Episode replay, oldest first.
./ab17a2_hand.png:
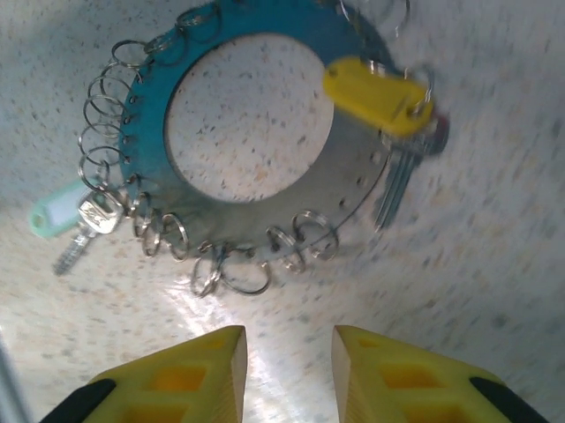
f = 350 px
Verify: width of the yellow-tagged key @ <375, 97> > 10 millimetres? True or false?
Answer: true
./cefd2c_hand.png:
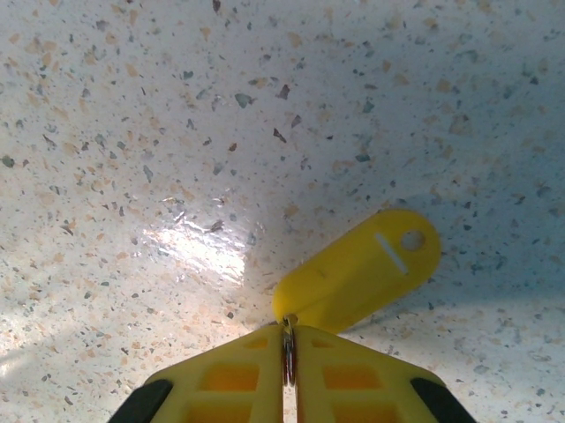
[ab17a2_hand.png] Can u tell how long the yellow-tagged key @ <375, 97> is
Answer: 49 millimetres
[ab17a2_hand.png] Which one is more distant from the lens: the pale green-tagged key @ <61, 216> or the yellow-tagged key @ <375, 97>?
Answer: the pale green-tagged key
